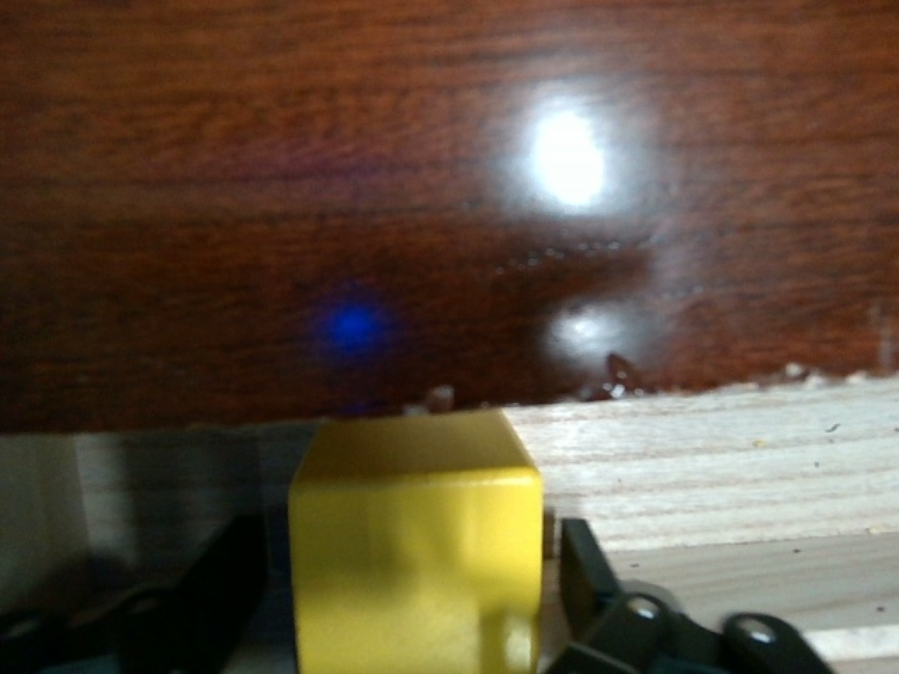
Question: In the gripper frame, where vertically is the yellow block at column 416, row 511 compared with the gripper's line of pointing? A rough figure will do.
Answer: Up: 4 centimeters.

